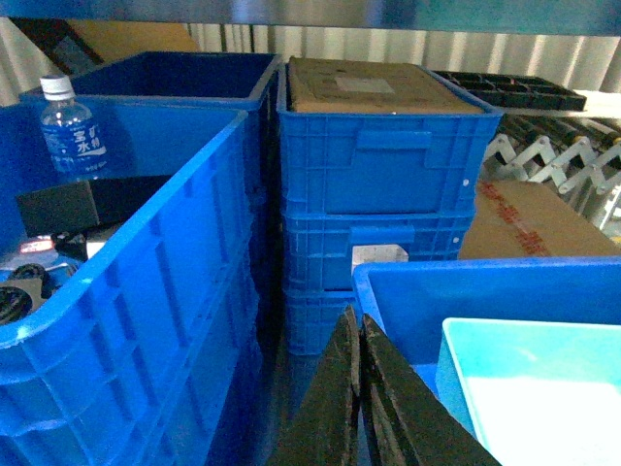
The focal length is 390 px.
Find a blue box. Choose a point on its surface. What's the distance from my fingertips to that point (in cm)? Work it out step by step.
Where the fingertips would meet: pixel (352, 330), depth: about 10.0 cm
Blue box: pixel (347, 162), depth: about 57.0 cm
Ahead = object depth - fingertip depth = 57.0 - 10.0 = 47.0 cm
Right of the fingertips: about 3.4 cm
Down from the fingertips: about -13.8 cm
Straight-line distance = sqrt(ahead^2 + right^2 + down^2) = sqrt(47.0^2 + 3.4^2 + (-13.8)^2) = 49.1 cm
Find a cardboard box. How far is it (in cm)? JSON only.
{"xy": [326, 86], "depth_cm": 66.8}
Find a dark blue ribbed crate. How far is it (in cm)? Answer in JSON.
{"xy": [91, 364], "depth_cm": 23.4}
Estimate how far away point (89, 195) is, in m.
0.392
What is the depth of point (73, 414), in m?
0.227
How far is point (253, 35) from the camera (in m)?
1.425
